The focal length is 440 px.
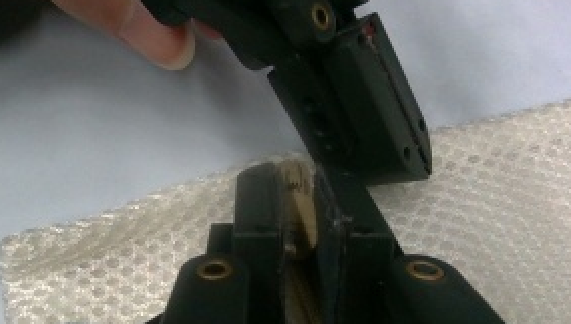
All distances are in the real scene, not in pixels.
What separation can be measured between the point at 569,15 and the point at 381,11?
0.07m

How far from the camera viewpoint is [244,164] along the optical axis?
4.99 inches

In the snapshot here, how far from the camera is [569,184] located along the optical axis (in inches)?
4.82

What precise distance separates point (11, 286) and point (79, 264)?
23mm

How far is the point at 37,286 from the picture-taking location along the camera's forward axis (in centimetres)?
9.3

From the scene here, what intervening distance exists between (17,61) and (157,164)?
0.230ft

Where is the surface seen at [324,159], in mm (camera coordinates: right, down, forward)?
(8, 0, 95)

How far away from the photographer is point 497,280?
108mm

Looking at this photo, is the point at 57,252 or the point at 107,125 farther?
the point at 107,125

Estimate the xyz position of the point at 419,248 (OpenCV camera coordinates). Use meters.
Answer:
(0.032, 0.021, 0.108)

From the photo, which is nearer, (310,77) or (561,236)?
(310,77)

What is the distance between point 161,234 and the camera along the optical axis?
10.0cm

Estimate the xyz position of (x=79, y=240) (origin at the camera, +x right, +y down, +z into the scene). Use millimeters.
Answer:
(-48, 18, 98)

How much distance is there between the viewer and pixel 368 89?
3.63 inches

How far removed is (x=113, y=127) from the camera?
5.27 inches

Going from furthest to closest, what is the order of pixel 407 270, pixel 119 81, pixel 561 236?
pixel 119 81, pixel 561 236, pixel 407 270

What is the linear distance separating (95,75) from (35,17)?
4.2cm

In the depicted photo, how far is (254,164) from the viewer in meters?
0.13

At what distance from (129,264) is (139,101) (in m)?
0.06

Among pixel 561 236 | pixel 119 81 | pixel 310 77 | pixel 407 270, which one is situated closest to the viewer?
pixel 407 270

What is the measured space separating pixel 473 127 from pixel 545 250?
0.04 metres

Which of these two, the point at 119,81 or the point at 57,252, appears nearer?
the point at 57,252

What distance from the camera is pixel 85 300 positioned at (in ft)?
0.29
